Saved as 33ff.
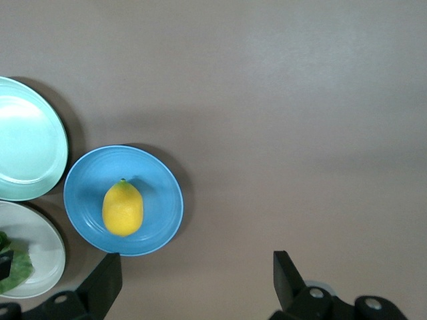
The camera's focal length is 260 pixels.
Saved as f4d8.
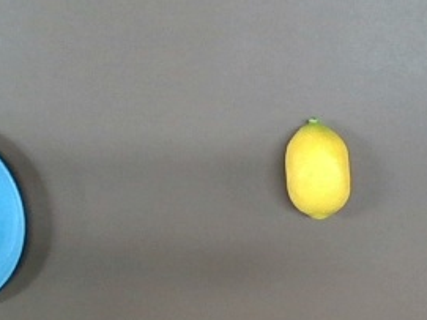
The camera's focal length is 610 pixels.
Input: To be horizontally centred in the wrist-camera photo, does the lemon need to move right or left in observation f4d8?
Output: Left.
